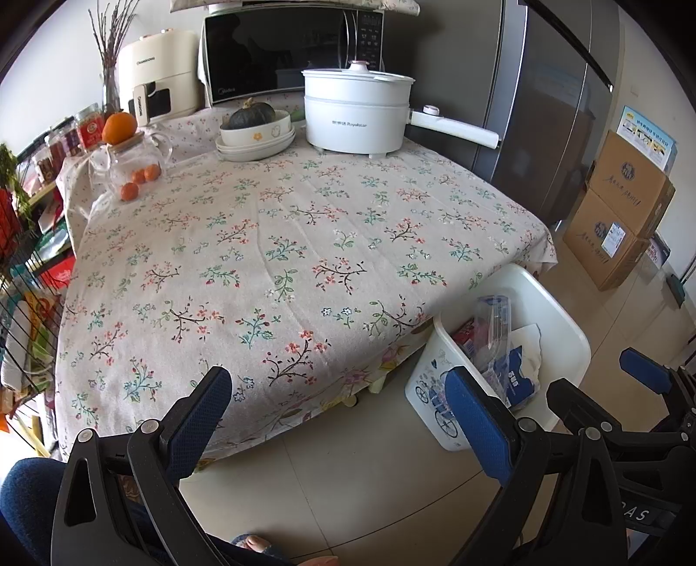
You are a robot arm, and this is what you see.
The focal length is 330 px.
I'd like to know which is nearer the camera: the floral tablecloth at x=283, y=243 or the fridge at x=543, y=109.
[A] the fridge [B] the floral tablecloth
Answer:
B
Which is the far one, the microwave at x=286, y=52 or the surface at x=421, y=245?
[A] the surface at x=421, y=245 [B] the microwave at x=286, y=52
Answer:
B
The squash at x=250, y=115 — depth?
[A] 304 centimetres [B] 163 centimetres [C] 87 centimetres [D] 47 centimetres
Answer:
D
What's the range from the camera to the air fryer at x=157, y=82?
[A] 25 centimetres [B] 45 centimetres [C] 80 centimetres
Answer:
B
